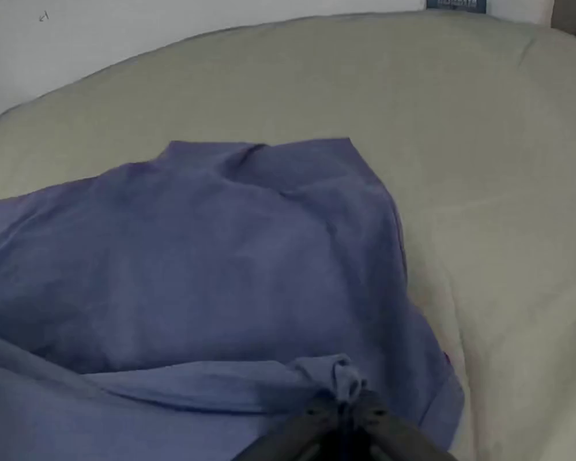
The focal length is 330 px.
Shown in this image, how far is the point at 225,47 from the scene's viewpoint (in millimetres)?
639

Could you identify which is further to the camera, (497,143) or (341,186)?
(497,143)

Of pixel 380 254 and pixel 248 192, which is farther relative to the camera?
pixel 248 192

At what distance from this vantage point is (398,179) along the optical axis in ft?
0.826

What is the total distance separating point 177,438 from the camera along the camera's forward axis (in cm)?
14.7

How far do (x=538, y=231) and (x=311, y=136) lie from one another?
0.223 m

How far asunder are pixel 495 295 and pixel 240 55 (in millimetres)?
584

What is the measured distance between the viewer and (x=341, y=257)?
0.585 feet

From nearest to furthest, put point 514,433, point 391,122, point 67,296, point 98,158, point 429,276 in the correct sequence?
1. point 514,433
2. point 429,276
3. point 67,296
4. point 391,122
5. point 98,158

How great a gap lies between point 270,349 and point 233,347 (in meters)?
0.021

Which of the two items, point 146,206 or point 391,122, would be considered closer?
point 146,206

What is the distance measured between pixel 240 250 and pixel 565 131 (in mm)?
351

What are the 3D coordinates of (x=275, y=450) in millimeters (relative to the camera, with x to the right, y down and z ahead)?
(-5, 55, 71)

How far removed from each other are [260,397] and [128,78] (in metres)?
0.749

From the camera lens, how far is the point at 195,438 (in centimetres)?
14.5

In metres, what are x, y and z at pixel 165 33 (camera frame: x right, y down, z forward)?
(-0.387, -0.583, 0.841)

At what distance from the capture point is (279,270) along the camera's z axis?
0.185 meters

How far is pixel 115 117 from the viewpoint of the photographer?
0.479 meters

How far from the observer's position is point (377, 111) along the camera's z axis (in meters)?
0.331

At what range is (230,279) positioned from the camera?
19.1 centimetres

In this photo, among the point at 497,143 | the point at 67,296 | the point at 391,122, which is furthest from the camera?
the point at 391,122

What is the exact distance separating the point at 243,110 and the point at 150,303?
0.887ft

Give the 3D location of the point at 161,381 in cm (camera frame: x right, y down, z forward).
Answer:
(-7.0, 7.8, 15.7)
